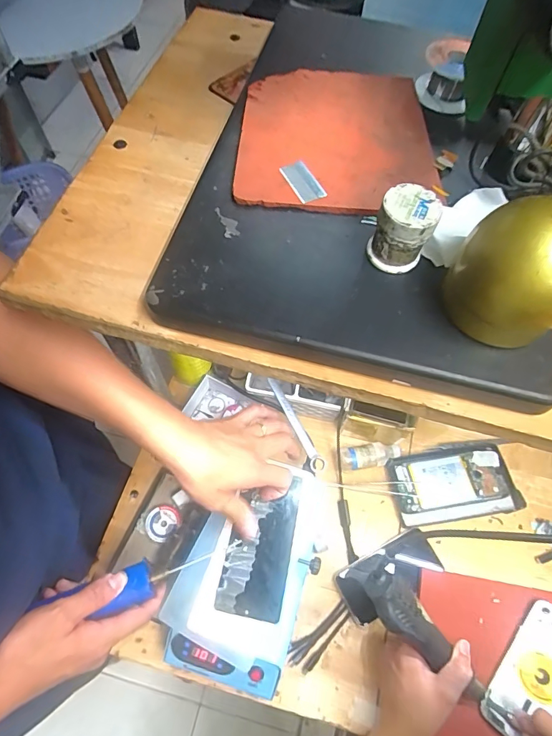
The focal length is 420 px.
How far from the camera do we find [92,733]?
1.033 meters

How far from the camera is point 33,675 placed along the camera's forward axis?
346mm

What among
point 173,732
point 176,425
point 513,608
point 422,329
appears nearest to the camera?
point 422,329

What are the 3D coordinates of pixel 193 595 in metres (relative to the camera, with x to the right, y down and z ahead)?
(-0.085, 0.236, 0.434)

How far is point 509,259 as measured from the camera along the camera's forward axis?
209 millimetres

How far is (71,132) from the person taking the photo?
1781 mm

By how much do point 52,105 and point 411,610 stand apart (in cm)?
214.1

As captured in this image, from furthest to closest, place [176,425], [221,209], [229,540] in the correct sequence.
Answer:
[229,540], [176,425], [221,209]

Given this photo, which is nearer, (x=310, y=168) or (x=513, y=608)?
(x=310, y=168)

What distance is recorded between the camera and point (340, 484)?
60.9cm

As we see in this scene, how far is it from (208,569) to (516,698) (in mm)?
390

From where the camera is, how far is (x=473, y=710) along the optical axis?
48.8cm

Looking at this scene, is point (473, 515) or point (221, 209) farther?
point (473, 515)

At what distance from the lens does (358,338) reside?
0.821ft

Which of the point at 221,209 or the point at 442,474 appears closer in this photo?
the point at 221,209

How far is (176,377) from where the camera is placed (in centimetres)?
67.1

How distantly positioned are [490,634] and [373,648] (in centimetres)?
14.7

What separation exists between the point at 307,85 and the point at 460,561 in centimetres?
59.5

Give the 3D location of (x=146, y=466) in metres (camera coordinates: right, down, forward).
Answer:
(-0.195, 0.149, 0.630)

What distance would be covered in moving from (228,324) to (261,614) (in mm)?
325

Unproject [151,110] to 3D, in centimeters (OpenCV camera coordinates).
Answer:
(-10.9, -22.6, 36.8)

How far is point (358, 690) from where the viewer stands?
1.668 feet

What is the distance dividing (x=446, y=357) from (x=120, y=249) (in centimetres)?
23.2
